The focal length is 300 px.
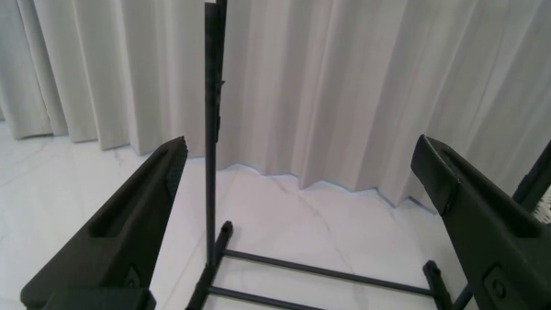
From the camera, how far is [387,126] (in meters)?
1.228

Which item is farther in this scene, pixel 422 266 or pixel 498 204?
pixel 422 266

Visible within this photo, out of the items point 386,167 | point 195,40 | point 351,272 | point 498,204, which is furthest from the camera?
point 386,167

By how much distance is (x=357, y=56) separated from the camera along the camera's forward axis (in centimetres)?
113.4

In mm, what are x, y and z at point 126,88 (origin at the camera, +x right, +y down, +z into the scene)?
(-644, -288, 1279)

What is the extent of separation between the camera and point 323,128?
1261mm

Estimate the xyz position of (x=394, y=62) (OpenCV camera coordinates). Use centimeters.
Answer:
(44.4, -34.4, 110.1)

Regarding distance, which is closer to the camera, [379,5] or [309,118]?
[379,5]

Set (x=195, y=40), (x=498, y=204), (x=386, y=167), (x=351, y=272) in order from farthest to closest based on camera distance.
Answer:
(x=386, y=167), (x=195, y=40), (x=351, y=272), (x=498, y=204)

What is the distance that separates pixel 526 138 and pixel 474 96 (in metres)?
0.270

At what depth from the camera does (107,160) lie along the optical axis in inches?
52.86

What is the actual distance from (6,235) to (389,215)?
1.374m

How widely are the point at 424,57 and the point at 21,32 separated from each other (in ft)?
5.362

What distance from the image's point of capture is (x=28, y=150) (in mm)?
1323

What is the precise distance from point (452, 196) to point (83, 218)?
1.165m

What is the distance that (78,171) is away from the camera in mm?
1245

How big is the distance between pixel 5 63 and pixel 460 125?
1.912m

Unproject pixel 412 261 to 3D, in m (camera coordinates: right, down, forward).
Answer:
(0.491, 0.383, 1.058)

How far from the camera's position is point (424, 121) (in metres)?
1.145

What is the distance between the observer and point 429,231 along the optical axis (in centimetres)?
120.7

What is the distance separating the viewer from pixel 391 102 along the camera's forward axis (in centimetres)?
118.0

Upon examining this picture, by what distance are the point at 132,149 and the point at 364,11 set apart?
1186 millimetres
